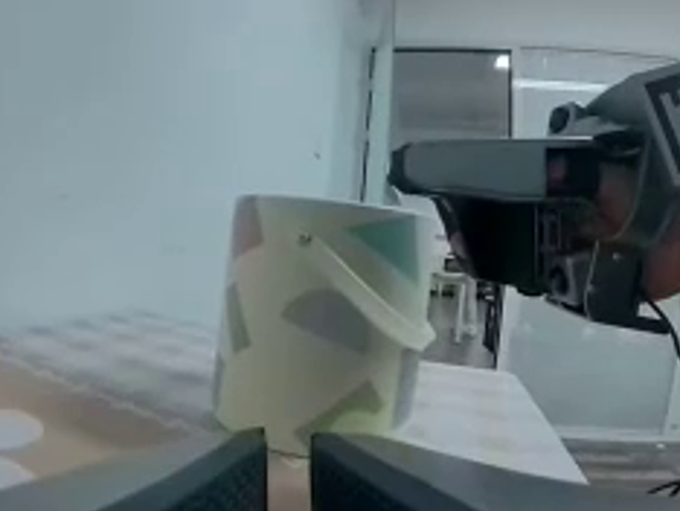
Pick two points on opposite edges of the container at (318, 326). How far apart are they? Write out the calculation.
True size ~ 16.3 cm
Opposite edges: (223, 315), (430, 340)
Apparent size = sqrt((430 - 223)**2 + (340 - 315)**2) = 209 px
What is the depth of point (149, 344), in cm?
53.4
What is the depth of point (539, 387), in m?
2.523
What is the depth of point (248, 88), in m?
1.158
